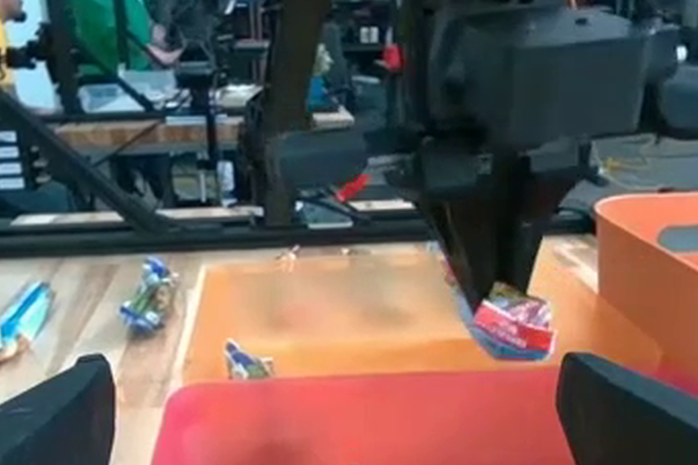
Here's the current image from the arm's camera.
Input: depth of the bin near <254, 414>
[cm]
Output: 32.8
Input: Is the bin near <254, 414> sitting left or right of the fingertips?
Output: left
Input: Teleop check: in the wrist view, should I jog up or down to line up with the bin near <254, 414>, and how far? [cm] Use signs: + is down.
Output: +12.1
